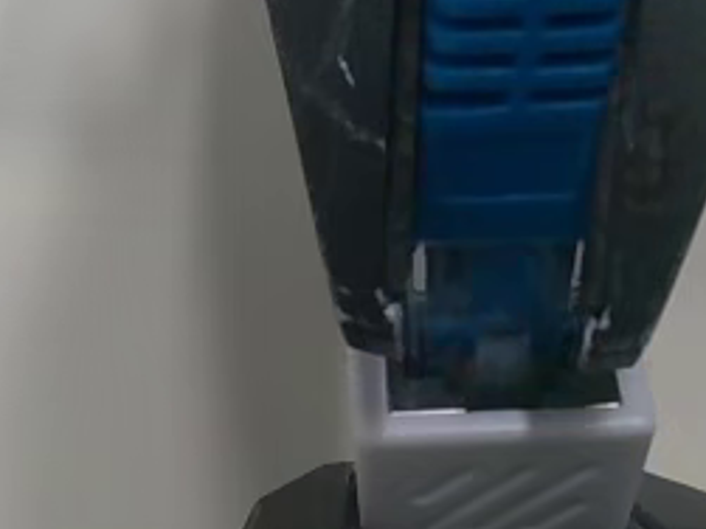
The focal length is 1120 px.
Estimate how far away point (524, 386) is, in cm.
7.2
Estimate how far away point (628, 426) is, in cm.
7.2
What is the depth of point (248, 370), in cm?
11.4
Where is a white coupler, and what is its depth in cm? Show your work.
Pixel: (502, 521)
Opposite edges: (361, 517), (628, 517)
Span in the image = 628 - 361 = 267 px
True span: about 1.9 cm
Distance from the camera = focal length * true span / span in the image = 1120 * 1.9 / 267 = 8.0 cm
